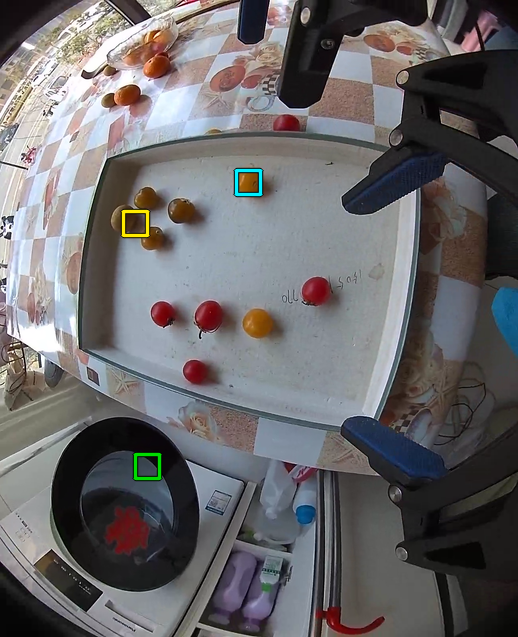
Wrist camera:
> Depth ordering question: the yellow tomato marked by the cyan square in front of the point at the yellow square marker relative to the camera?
yes
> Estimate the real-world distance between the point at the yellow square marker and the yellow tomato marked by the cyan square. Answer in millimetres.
Around 126 mm.
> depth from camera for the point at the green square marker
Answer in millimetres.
I'd say 520 mm.
